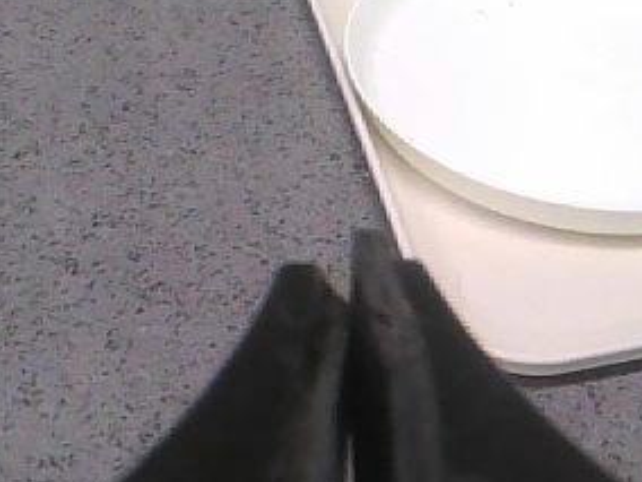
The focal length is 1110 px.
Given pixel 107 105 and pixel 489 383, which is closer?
pixel 489 383

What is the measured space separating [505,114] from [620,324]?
0.101m

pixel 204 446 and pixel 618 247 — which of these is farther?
pixel 618 247

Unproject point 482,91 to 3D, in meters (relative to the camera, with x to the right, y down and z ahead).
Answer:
(0.062, -0.056, 0.417)

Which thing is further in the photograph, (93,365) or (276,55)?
(276,55)

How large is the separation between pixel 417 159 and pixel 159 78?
0.378 feet

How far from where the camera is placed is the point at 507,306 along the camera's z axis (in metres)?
0.344

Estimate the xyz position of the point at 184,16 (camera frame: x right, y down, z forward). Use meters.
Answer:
(-0.058, -0.094, 0.463)

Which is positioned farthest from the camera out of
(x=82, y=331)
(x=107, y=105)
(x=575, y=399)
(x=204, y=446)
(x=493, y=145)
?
(x=107, y=105)

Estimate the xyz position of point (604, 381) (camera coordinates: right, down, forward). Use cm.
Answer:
(8.1, 3.9, 32.4)

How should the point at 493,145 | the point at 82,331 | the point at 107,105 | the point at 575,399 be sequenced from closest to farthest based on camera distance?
the point at 575,399 < the point at 82,331 < the point at 493,145 < the point at 107,105

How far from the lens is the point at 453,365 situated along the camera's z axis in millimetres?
97

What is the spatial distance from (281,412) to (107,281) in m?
0.272

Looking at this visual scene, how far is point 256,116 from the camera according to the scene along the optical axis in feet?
1.356

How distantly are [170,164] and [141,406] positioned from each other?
4.06 inches

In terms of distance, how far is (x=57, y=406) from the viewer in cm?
32.2

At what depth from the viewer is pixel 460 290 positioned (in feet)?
1.144

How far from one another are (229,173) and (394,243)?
6.7cm

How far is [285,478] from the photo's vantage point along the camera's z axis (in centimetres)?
8.0

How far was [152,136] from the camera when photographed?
0.406m

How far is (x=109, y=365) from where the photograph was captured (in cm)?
33.2

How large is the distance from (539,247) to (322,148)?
0.088m

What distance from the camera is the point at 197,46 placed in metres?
0.448
